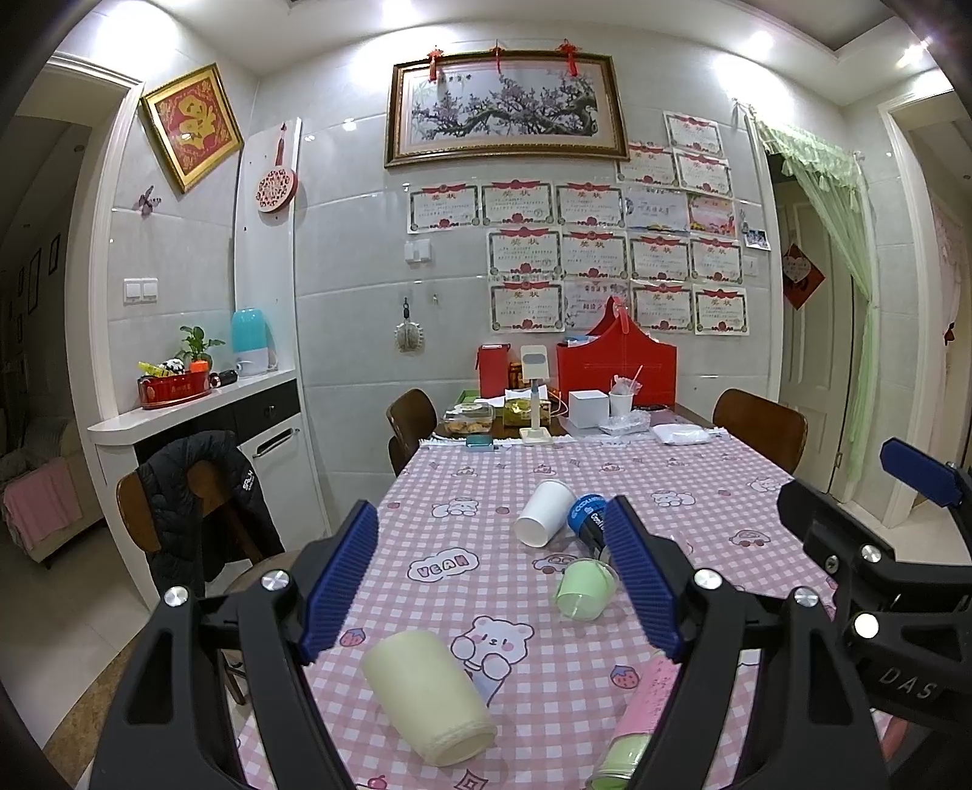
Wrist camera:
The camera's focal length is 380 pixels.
If the dark jacket seen at (197, 550) and the pale green cup seen at (585, 590) were accidentally swapped, on which side of the dark jacket seen at (197, 550) would the pale green cup seen at (585, 590) then be, left or right?
Left
Towing the dark jacket seen at (197, 550) and the pale green cup seen at (585, 590) away from the lens together, is the pale green cup seen at (585, 590) the trailing one?
Yes
For the longest reach from an image edge to the dark jacket seen at (197, 550), should the arm enter from the left or right edge?
Right
To make the pale green cup seen at (585, 590) as far from the camera as the dark jacket seen at (197, 550), which way would the pale green cup seen at (585, 590) need to move, away from the camera or toward the camera?
Away from the camera
